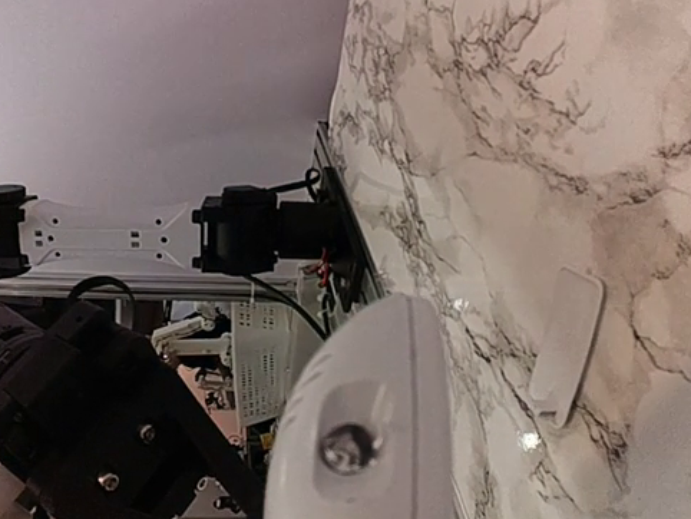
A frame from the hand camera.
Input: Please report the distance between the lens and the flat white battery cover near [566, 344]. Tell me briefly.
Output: About 173 mm from the camera.
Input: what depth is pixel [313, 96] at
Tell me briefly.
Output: Around 648 mm.
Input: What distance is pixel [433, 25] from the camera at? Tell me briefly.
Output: Approximately 297 mm.
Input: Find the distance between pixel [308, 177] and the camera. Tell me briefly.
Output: Roughly 581 mm.
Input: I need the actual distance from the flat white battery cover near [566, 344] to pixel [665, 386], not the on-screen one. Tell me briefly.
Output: Just about 50 mm.
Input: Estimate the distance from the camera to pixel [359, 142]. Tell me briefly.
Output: 473 mm or so.
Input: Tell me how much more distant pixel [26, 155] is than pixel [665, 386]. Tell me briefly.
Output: About 481 mm.
